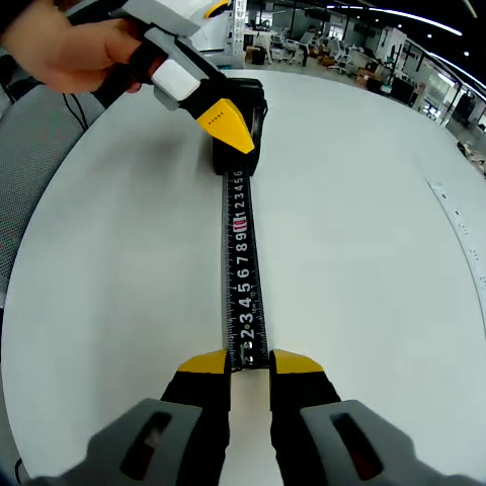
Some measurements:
Set the gripper width for the tape measure at x=244, y=308: how wide is it?

0.9in

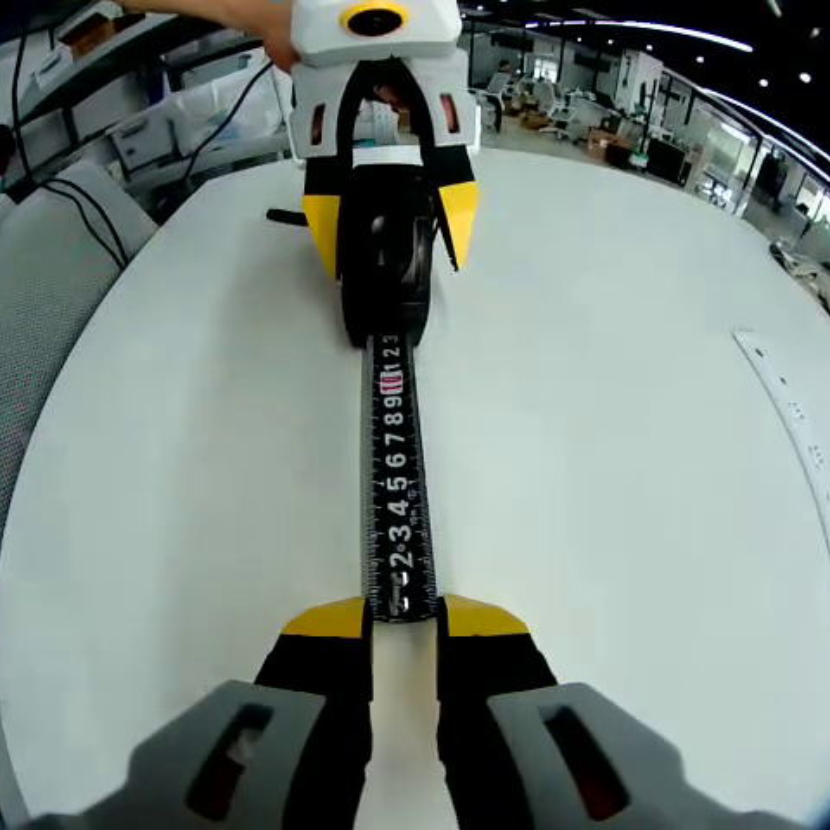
Set the gripper width for the black tape measure: how wide is it?

0.8in

